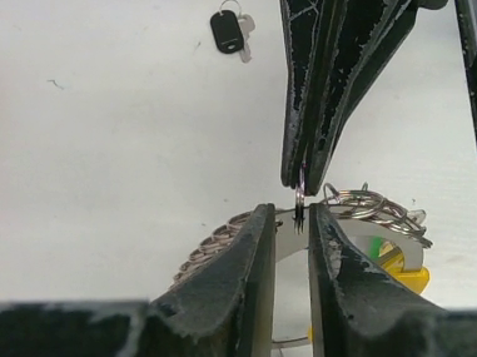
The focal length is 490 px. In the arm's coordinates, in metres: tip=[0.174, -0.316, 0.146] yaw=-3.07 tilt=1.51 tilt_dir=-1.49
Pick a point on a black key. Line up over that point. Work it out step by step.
Black key: pixel (224, 25)
Going straight down, the gripper lands at: (310, 334)
Error right in the picture ≈ -0.063 m
Error up in the picture ≈ 0.238 m
Picture right, in the arm's axes = (cos(yaw), sin(yaw)) = (cos(-3.07), sin(-3.07)) = (-0.997, -0.072)
Picture up, in the arm's axes = (-sin(yaw), cos(yaw)) = (0.072, -0.997)
Move = error right * picture right + error up * picture up = -0.063 * (-0.997, -0.072) + 0.238 * (0.072, -0.997) = (0.080, -0.233) m
New position = tip + move = (0.174, -0.316) + (0.080, -0.233) = (0.254, -0.549) m
Length of the move = sqrt(0.080^2 + (-0.233)^2) = 0.246 m
Lined up to begin with (within 0.02 m)? 0.246 >= 0.02, so no
